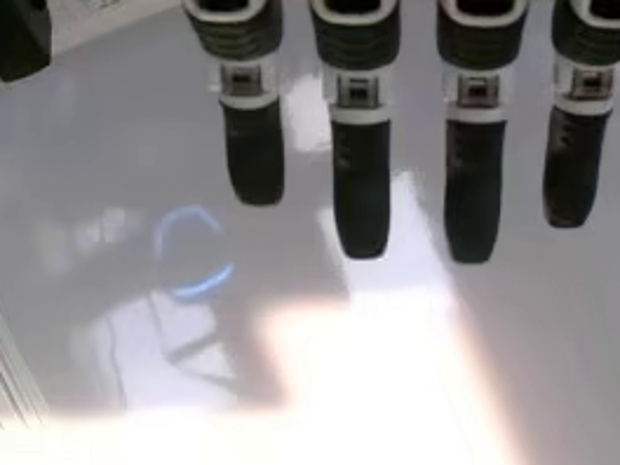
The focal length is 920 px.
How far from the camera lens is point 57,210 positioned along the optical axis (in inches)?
19.62

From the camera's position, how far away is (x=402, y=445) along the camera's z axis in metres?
0.537

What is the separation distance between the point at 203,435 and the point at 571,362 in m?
0.222

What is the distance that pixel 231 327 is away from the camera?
51.7 centimetres

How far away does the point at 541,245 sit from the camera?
0.517 metres

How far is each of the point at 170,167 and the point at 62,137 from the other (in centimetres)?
6.2

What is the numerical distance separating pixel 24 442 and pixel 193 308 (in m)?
0.137

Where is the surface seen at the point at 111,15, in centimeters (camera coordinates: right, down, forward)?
(-9.8, -10.4, 43.3)

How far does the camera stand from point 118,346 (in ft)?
1.700

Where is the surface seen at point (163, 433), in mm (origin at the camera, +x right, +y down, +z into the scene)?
(-87, 118, 532)

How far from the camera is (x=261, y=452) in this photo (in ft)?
1.756

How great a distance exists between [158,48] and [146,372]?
183mm

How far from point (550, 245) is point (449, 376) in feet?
0.319

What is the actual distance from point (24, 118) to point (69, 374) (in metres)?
0.148

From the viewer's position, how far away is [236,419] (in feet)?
1.740

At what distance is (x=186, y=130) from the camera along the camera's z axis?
48.9 cm

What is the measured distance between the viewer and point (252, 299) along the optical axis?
513 mm

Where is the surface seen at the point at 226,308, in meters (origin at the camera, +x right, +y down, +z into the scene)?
(-0.047, 0.043, 0.514)
